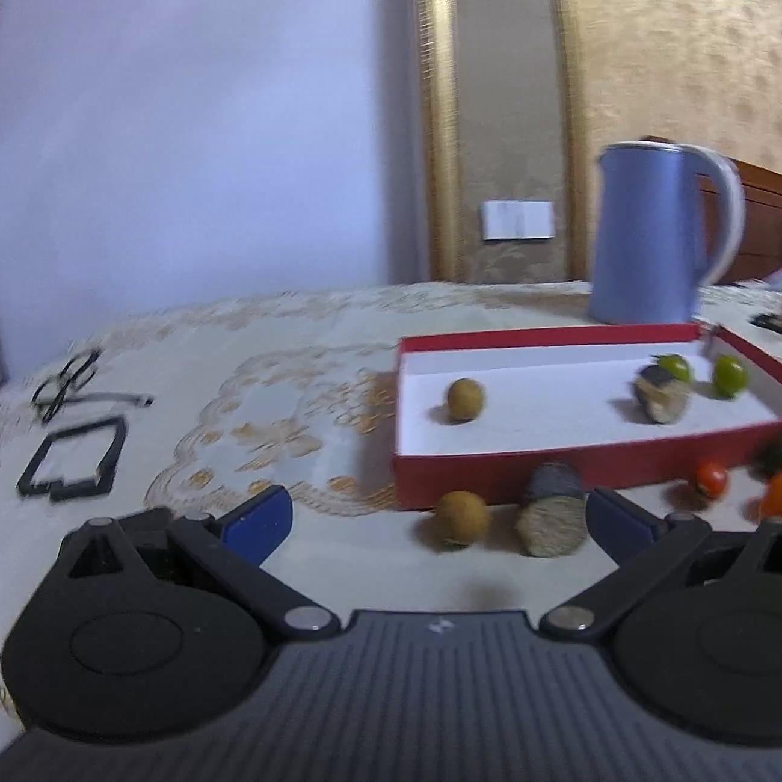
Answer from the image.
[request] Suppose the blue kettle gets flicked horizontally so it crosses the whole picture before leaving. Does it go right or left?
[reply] left
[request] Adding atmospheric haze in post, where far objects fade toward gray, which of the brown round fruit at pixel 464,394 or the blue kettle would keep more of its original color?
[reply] the brown round fruit
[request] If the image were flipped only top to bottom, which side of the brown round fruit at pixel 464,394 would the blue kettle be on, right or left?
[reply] right
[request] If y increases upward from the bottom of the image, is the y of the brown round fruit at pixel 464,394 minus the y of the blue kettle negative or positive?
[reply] negative
